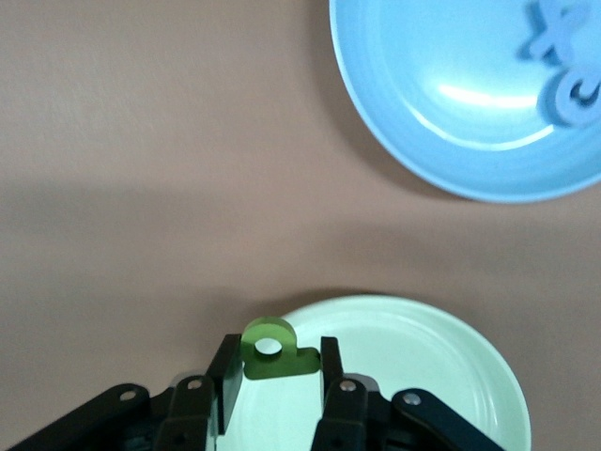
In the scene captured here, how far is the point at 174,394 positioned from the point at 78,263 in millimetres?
151

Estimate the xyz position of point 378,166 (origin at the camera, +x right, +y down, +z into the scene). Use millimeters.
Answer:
(45, -37, 216)

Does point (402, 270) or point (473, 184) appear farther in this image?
point (402, 270)

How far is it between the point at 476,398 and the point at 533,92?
18.7 cm

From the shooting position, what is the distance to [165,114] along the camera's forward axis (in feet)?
0.69

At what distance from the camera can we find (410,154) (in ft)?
0.64

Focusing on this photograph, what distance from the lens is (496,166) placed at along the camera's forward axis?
20.5 centimetres

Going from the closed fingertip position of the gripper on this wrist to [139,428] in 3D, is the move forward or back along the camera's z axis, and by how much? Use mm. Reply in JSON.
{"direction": "back", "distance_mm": 60}

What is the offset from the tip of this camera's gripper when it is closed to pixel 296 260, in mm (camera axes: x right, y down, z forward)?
(6, -43, 60)

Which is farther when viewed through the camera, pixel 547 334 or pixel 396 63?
pixel 547 334

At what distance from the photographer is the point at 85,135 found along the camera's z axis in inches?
8.34

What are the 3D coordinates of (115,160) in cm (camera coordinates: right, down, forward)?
(-11.1, -4.1, 21.4)

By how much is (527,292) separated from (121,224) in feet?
0.84

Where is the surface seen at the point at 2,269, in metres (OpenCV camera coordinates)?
(-0.187, 0.025, 0.224)

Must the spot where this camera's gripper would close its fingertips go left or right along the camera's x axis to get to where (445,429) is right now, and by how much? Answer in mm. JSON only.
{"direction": "right", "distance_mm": 48}

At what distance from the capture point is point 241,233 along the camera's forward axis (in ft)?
0.73

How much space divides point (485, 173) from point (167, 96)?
0.612 ft

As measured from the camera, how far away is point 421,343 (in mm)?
225

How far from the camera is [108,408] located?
0.335ft

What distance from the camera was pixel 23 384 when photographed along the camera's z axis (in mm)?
235

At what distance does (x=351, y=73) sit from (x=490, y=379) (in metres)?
0.20

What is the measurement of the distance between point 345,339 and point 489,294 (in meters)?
0.10

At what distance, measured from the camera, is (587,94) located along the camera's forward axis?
19.9cm

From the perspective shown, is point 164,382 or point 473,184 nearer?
point 473,184

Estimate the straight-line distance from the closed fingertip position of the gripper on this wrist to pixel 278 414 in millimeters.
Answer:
92
